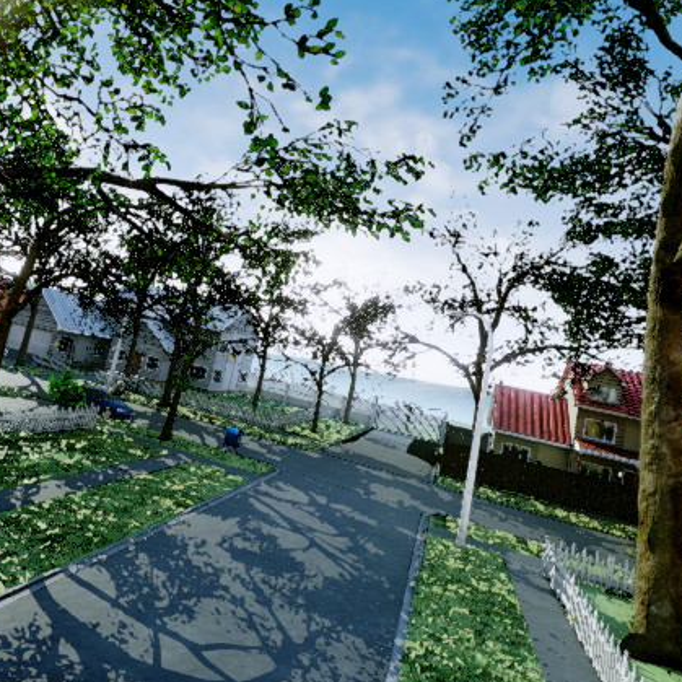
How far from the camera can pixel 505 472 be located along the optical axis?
1409 inches

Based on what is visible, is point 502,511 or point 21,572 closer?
point 21,572

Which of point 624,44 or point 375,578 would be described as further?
point 624,44

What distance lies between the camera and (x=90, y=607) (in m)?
10.1

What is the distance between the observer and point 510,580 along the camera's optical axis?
1801 cm

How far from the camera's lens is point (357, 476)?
1150 inches

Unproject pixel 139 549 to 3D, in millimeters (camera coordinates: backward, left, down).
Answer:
(-13178, 5078, 5058)

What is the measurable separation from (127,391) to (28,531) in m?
29.6

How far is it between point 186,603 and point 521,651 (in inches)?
295

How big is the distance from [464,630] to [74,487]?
11462mm

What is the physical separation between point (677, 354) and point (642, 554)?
5312 mm

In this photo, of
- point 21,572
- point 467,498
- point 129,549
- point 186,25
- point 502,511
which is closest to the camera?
point 186,25

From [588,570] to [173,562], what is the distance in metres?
14.2

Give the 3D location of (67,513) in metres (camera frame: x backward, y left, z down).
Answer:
(-13.85, 7.35, 4.51)

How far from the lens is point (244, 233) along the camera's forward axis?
9072 millimetres

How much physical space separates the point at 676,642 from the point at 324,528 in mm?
9606

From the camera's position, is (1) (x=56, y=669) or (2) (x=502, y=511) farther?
(2) (x=502, y=511)

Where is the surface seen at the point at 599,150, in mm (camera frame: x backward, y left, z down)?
(-21911, -10565, -8022)

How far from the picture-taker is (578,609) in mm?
14985

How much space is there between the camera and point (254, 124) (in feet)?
15.9

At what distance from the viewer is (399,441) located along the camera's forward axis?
166 feet

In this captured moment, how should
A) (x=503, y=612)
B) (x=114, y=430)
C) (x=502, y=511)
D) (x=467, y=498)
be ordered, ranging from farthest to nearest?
(x=502, y=511)
(x=114, y=430)
(x=467, y=498)
(x=503, y=612)

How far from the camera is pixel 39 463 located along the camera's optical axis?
55.7 feet
